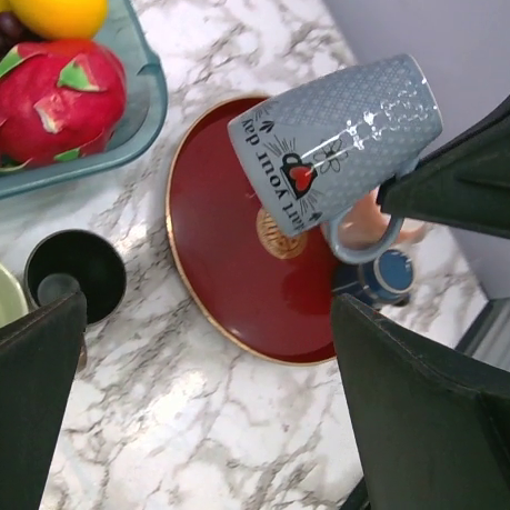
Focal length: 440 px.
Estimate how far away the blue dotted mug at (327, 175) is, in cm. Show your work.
Physical size ≈ 8.9 cm
Opposite edges: (262, 205), (441, 125)
Apparent size = √((441 - 262)² + (205 - 125)²) = 196 px
Depth = focal length · physical size / apparent size = 440 · 8.9 / 196 = 20.0 cm
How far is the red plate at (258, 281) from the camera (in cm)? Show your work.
Physical size ≈ 27.0 cm
Opposite edges: (195, 123), (300, 363)
Apparent size = √((300 - 195)² + (363 - 123)²) = 262 px
Depth = focal length · physical size / apparent size = 440 · 27.0 / 262 = 45.3 cm
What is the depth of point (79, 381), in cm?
35.6
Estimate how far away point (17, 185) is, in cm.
28.5
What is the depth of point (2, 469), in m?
0.095
